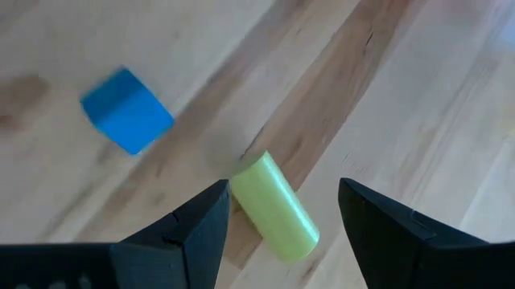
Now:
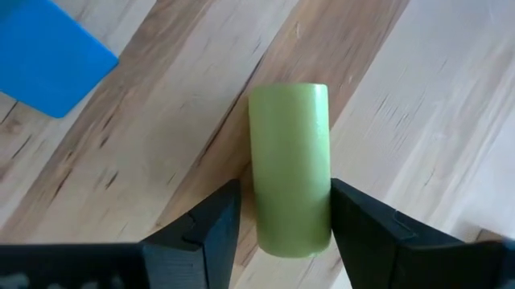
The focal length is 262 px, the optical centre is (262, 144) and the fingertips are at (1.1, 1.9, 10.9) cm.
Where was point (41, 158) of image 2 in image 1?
[118, 179]
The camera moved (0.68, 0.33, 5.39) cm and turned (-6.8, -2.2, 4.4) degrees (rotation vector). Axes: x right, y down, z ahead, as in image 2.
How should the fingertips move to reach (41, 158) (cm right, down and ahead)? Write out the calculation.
In image 1: (118, 179)
Lens distortion: small
With the camera's turn undone = (118, 179) rotated by (6.8, 2.2, -4.4) degrees = (134, 158)
Shift in x = 134 - 41 = 93 px
Pixels from centre = 134 - 262 = -128 px
Depth = (focal length * move right - pixels from centre * move ahead) / shift = (262 * 0.68 - (-128) * 5.39) / 93 = (178.16 - (-689.92)) / 93 = 868.08 / 93 = 9.3 cm
Right of the camera = (x - centre x) * depth / focal length = (41 - 262) * 9.3 / 262 = -7.8 cm
Down from the camera = (y - centre y) * depth / focal length = (158 - 144) * 9.3 / 262 = 0.5 cm
Offset = (right, down, depth) - fingertips = (-7.8, 0.5, 9.3) - (1.1, 1.9, 10.9) = (-8.9, -1.4, -1.6) cm
Is that point where the fingertips would close? no
